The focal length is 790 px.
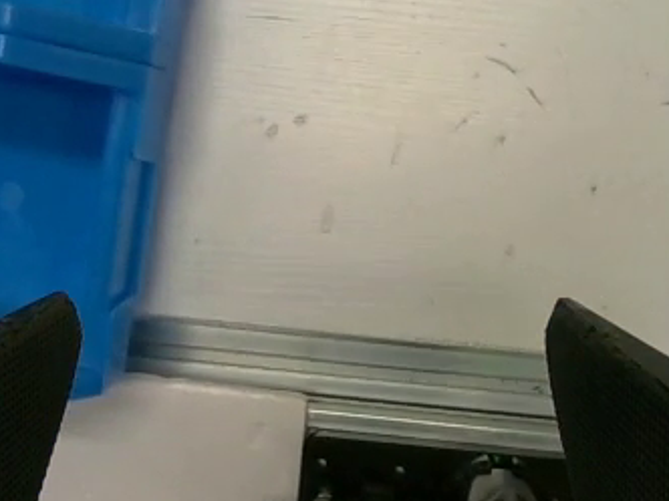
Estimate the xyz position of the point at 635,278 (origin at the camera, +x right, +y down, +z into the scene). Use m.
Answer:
(0.150, 0.014, 0.391)

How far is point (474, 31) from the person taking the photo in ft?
1.257

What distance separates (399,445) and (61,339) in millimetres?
289

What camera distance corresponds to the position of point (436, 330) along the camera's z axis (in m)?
0.404

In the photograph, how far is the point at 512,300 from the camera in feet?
1.307

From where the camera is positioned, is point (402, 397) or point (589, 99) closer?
point (589, 99)

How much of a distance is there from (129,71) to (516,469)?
262 mm

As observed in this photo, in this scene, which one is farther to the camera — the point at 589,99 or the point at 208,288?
the point at 208,288

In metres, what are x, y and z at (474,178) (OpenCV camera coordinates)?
(0.070, -0.036, 0.392)

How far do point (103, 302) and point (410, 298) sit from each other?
0.491 feet

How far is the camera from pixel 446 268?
0.399m

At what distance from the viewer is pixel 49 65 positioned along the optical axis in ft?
0.998

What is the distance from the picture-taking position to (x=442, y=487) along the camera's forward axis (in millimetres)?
403

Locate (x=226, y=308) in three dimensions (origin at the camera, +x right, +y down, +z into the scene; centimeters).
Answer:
(-5.6, 3.0, 41.2)

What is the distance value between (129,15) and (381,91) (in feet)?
0.411

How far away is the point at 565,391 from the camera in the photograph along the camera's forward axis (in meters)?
0.136

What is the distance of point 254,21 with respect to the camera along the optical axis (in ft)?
1.286

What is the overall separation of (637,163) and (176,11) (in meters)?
0.234

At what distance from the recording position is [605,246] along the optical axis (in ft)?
1.282

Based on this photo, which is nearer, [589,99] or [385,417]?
[589,99]

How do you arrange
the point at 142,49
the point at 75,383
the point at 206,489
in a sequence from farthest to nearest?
the point at 206,489 > the point at 75,383 > the point at 142,49

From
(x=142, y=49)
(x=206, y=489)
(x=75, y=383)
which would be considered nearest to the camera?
(x=142, y=49)

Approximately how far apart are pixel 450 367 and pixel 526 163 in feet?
0.362
